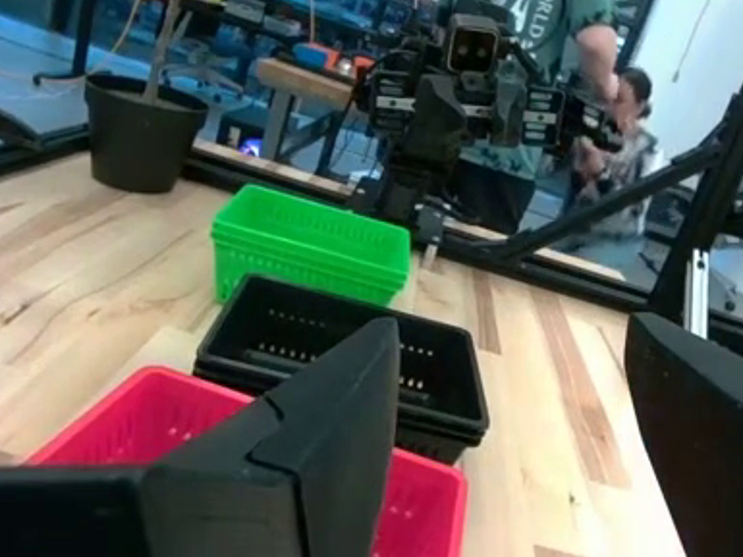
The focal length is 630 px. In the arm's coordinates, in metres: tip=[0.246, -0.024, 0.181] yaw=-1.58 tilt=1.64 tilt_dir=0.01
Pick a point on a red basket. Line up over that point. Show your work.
Red basket: at (166, 405)
Where the gripper would land: below the picture
Gap right in the picture ≈ -0.084 m
Gap up in the picture ≈ 0.097 m
Picture right, in the arm's axes = (cos(yaw), sin(yaw)) = (cos(-1.58), sin(-1.58)) = (-0.009, -1.000)
Picture up, in the arm's axes = (-sin(yaw), cos(yaw)) = (1.000, -0.009)
Move = gap right · picture right + gap up · picture up = -0.084 · (-0.009, -1.000) + 0.097 · (1.000, -0.009) = (0.098, 0.083) m
Target = tip + move = (0.246, -0.024) + (0.098, 0.083) = (0.344, 0.059) m
Length of the move = √(0.098² + 0.083²) = 0.128 m
Lined up to begin with (within 0.02 m)? 0.128 ≥ 0.02, so no
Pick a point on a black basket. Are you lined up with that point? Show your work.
Black basket: at (282, 322)
Where the gripper would land: below the picture
Gap right in the picture ≈ -0.078 m
Gap up in the picture ≈ 0.287 m
Picture right, in the arm's axes = (cos(yaw), sin(yaw)) = (cos(-1.58), sin(-1.58)) = (-0.009, -1.000)
Picture up, in the arm's axes = (-sin(yaw), cos(yaw)) = (1.000, -0.009)
Move = gap right · picture right + gap up · picture up = -0.078 · (-0.009, -1.000) + 0.287 · (1.000, -0.009) = (0.288, 0.075) m
Target = tip + move = (0.246, -0.024) + (0.288, 0.075) = (0.534, 0.051) m
Length of the move = √(0.288² + 0.075²) = 0.298 m
Lined up (within 0.02 m)? 0.298 ≥ 0.02, so no
